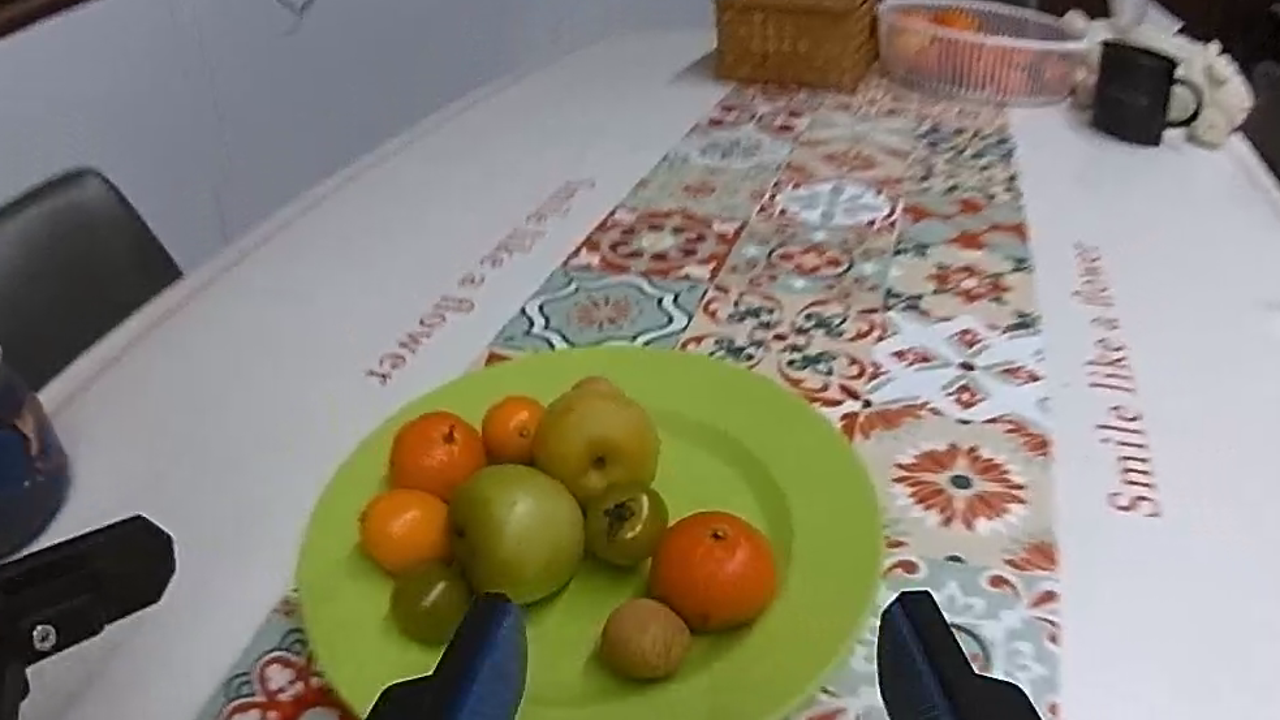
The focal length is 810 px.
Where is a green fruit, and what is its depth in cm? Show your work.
Location: (512, 521)
Endpoints: (451, 534), (584, 534)
Span in pixels = 584 - 451 = 133 px
Real span ≈ 4.5 cm
Distance = focal length × real span / span in pixels = 810 × 4.5 / 133 = 27.4 cm
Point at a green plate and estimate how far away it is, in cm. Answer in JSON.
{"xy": [751, 451], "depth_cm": 33.2}
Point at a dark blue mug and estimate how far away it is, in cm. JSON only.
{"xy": [27, 509], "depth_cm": 29.2}
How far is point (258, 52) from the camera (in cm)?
103.9
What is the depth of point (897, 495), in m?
0.327
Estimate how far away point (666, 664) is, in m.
0.242
